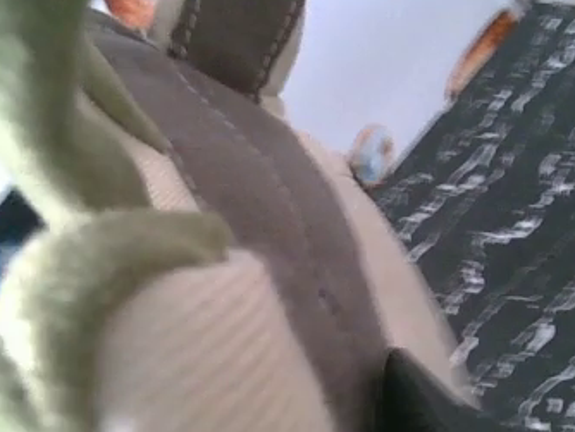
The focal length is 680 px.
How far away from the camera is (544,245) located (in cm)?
60.2

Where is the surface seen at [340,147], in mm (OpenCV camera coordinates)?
(69, -88, 884)

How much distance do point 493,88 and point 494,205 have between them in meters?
0.189

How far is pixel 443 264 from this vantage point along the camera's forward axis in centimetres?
68.2

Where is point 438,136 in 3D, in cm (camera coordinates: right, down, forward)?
(18.3, -9.5, 82.2)

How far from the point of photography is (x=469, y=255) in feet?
2.175

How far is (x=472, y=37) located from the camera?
0.904 m

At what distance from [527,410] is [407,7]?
53.6 centimetres

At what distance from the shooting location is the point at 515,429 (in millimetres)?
511

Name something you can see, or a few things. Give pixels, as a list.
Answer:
- dark grey strip (295, 229)

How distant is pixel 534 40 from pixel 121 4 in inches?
18.48

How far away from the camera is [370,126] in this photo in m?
0.891

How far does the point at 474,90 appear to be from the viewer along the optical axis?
0.825 meters

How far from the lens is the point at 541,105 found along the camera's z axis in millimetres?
720

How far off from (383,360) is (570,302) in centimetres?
47.4

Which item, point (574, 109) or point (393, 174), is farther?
point (393, 174)
